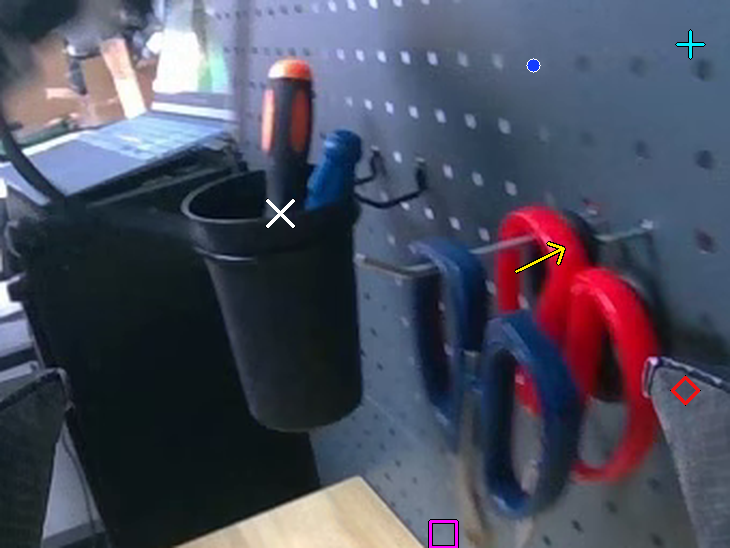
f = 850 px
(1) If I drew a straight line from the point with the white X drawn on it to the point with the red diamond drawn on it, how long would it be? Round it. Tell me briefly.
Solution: Roughly 28 centimeters in a straight line.
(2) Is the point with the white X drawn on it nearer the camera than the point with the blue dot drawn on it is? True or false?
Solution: false
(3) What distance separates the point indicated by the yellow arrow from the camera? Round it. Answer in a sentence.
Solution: The point indicated by the yellow arrow sits about 27 centimeters away.
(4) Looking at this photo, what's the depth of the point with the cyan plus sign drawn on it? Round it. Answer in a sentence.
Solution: I'd estimate 23 centimeters.
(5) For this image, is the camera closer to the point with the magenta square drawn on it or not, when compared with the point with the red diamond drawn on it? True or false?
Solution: false
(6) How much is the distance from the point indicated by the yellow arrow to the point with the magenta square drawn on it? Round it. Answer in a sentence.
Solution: The distance is about 30 centimeters.
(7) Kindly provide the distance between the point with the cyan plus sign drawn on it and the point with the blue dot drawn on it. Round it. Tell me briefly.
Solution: roughly 7 centimeters
